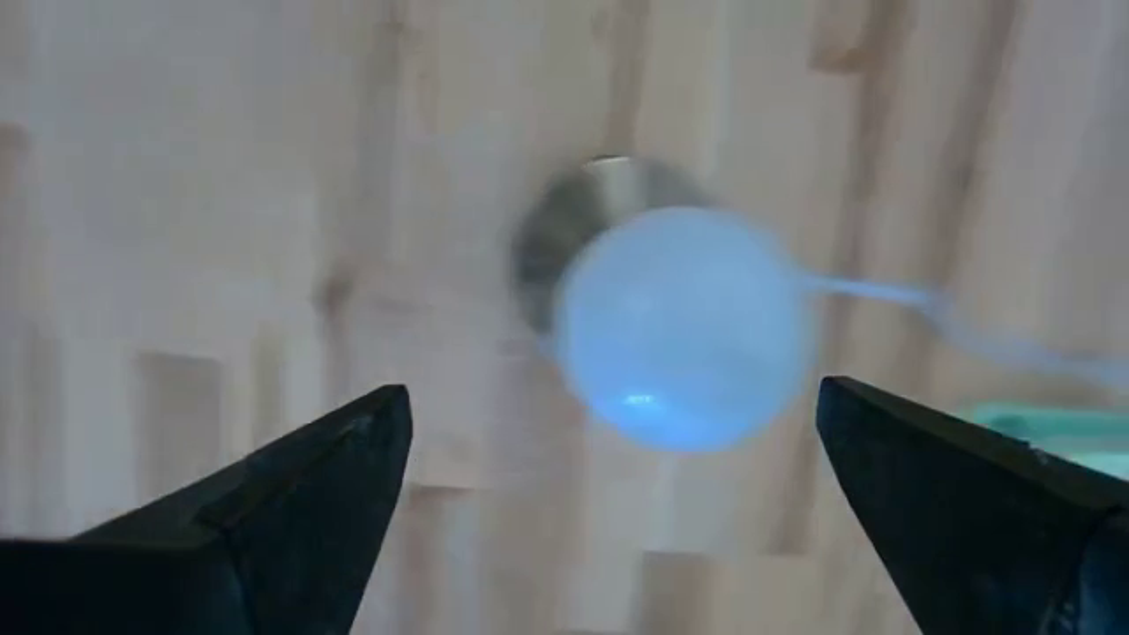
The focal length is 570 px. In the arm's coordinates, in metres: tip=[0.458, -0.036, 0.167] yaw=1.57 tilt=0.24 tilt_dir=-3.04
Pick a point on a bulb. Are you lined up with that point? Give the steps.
Bulb: at (680, 307)
Going straight down, the gripper lands at: (590, 312)
Gap right in the image ≈ 0.016 m
Gap up in the image ≈ 0.018 m
Image right, in the arm's axes = (cos(yaw), sin(yaw)) = (cos(1.57), sin(1.57)) = (0.001, 1.000)
Image up, in the arm's axes = (-sin(yaw), cos(yaw)) = (-1.000, 0.001)
Move = gap right × image right + gap up × image up = 0.016 × (0.001, 1.000) + 0.018 × (-1.000, 0.001) = (-0.018, 0.016) m
New position = tip + move = (0.458, -0.036) + (-0.018, 0.016) = (0.440, -0.020) m
Length of the move = √((-0.018)² + 0.016²) = 0.024 m
Lined up (within 0.02 m)? 0.024 ≥ 0.02, so no
